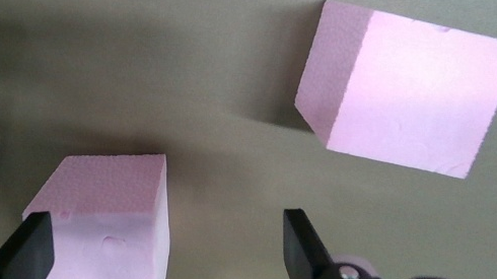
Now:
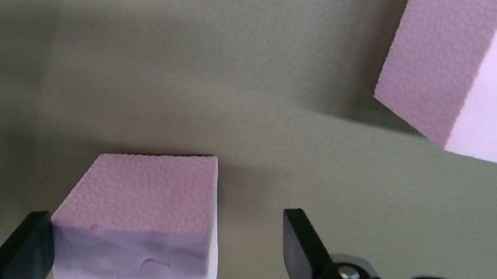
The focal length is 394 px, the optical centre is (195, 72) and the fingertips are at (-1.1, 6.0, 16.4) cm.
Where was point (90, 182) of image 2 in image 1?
[58, 179]
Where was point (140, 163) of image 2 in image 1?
[100, 162]
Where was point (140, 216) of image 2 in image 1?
[100, 203]
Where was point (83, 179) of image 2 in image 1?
[52, 177]
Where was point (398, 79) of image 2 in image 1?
[308, 91]
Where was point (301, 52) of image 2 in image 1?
[234, 67]
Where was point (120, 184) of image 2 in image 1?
[83, 179]
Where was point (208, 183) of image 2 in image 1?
[156, 175]
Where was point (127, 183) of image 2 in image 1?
[89, 178]
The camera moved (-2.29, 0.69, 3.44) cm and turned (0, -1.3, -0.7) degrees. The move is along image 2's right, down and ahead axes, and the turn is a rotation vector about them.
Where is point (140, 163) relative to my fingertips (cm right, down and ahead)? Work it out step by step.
In image 1: (100, 162)
Lens distortion: small
Without the rotation = (100, 162) rotated by (0, 1.3, 0.7) degrees = (108, 160)
Disparity in x = 108 - 140 = -32 px
Pixels from centre = 108 - 195 = -87 px
Depth = (focal length * move right - pixels from centre * move ahead) / disparity = (394 * (-2.29) - (-87) * 3.44) / (-32) = (-902.26 - (-299.28)) / (-32) = -602.98 / (-32) = 18.8 cm
Right of the camera = (x - centre x) * depth / focal length = (140 - 195) * 18.8 / 394 = -2.6 cm
Down from the camera = (y - centre y) * depth / focal length = (163 - 72) * 18.8 / 394 = 4.3 cm
From the fingertips = (right, down, depth) - fingertips = (-2.6, 4.3, 18.8) - (-1.1, 6.0, 16.4) = (-1.5, -1.7, 2.4) cm
Between the fingers? no
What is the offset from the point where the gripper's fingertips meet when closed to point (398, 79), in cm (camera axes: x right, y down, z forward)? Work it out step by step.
In image 1: (308, 91)
Lens distortion: small
Without the rotation = (308, 91) rotated by (0, 1.3, 0.7) degrees = (317, 93)
Disparity in x = 317 - 398 = -81 px
Pixels from centre = 317 - 195 = 122 px
Depth = (focal length * move right - pixels from centre * move ahead) / disparity = (394 * (-2.29) - 122 * 3.44) / (-81) = (-902.26 - 419.68) / (-81) = -1321.94 / (-81) = 16.3 cm
Right of the camera = (x - centre x) * depth / focal length = (398 - 195) * 16.3 / 394 = 8.4 cm
Down from the camera = (y - centre y) * depth / focal length = (79 - 72) * 16.3 / 394 = 0.3 cm
From the fingertips = (right, down, depth) - fingertips = (8.4, 0.3, 16.3) - (-1.1, 6.0, 16.4) = (9.5, -5.7, -0.1) cm
Between the fingers? no
